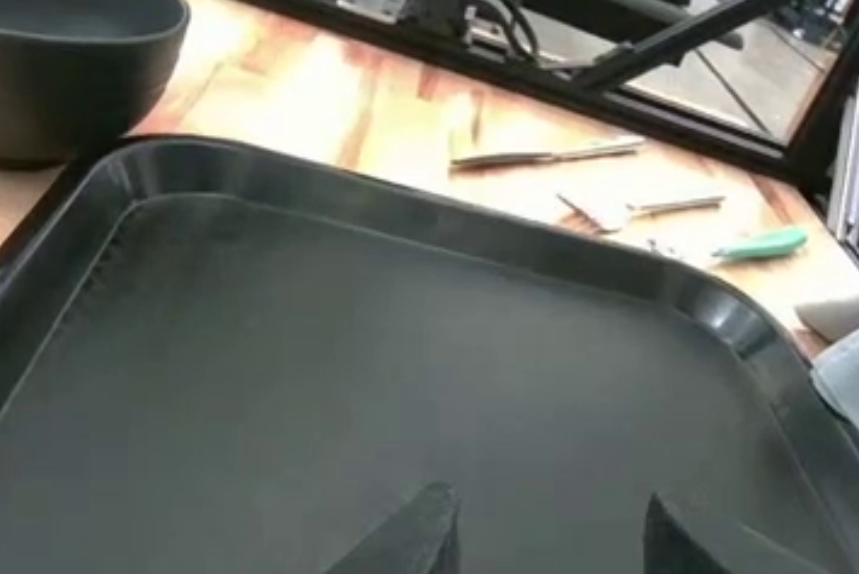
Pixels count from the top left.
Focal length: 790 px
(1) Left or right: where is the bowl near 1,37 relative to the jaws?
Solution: Left
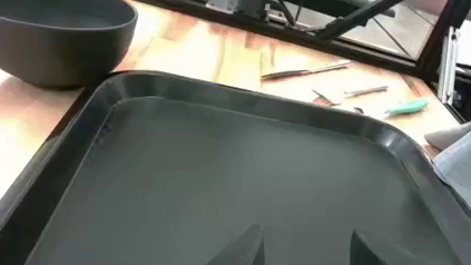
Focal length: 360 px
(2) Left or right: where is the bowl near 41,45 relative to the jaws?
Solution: Left
